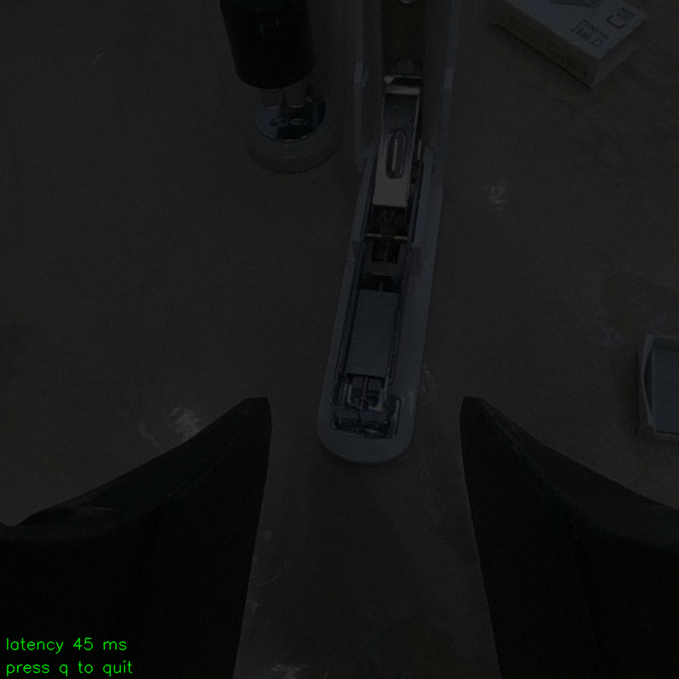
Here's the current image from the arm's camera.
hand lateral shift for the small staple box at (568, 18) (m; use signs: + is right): +0.08
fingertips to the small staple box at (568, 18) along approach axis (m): 0.15
